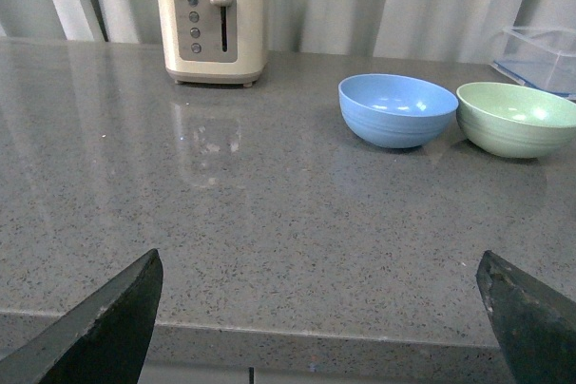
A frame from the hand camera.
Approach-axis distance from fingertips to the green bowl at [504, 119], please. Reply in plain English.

Only counting the approach direction, the green bowl at [504, 119] is forward of the fingertip plane by 28.0 centimetres.

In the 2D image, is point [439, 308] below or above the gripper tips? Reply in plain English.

Point [439, 308] appears below the gripper tips in the 2D image.

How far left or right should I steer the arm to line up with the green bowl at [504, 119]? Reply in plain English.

To line the gripper up with the green bowl at [504, 119], it needs to move 21.4 centimetres right.

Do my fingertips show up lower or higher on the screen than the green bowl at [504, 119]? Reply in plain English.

The fingertips are lower in the photo.

